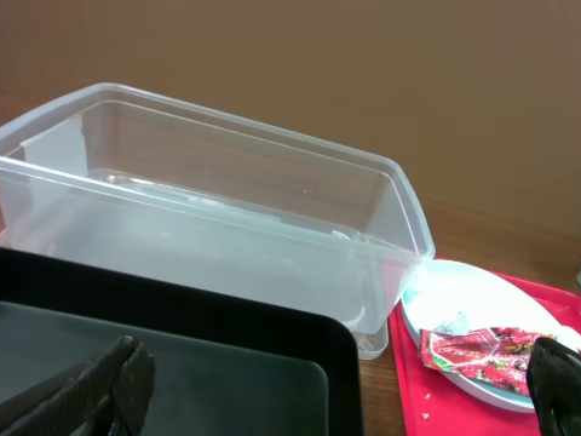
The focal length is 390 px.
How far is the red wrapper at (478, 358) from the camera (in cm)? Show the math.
Actual size ≈ 4.2 cm
Edge pixels: (473, 378), (487, 328)
Size in the image = √((487 − 473)² + (378 − 328)²) = 52 px
Depth = focal length × actual size ÷ size in the image = 390 × 4.2 ÷ 52 = 31.5 cm
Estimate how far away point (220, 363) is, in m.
0.276
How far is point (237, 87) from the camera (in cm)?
55.1
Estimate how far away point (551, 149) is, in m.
0.624
